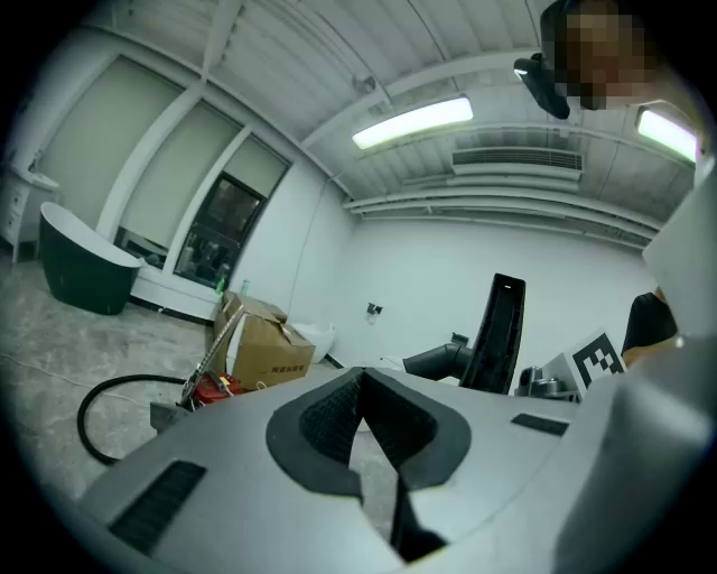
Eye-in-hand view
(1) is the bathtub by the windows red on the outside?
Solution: no, its outside is dark green.
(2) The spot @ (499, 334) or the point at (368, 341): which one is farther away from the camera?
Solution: point at (368, 341)
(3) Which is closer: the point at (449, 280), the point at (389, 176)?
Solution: point at (449, 280)
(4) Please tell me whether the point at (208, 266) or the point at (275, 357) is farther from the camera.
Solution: point at (208, 266)
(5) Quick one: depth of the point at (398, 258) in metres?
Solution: 2.32
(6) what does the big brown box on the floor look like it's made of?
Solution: it looks like it's made of cardboard.
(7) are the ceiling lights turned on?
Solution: yes, they're lit
